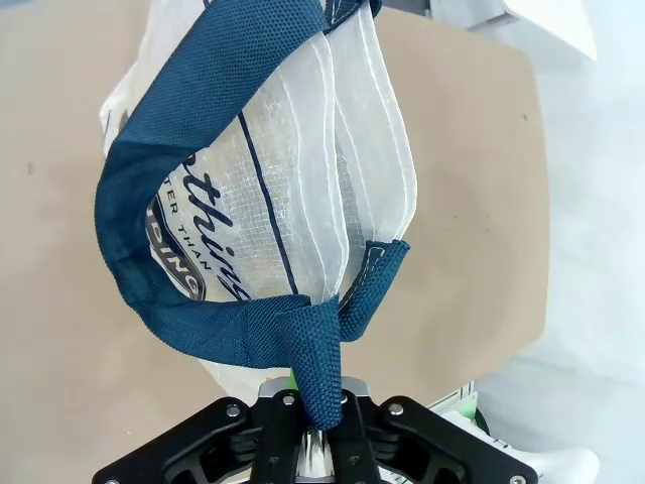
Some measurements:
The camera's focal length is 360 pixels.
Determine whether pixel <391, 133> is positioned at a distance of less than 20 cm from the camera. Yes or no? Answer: yes
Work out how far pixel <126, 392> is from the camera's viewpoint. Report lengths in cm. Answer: 34.1 cm
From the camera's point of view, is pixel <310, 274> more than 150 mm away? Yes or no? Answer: no
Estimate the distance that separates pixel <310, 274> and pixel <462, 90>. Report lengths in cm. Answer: 54.6 cm
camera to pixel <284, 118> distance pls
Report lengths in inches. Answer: 4.1 in
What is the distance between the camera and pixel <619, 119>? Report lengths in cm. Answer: 69.2 cm
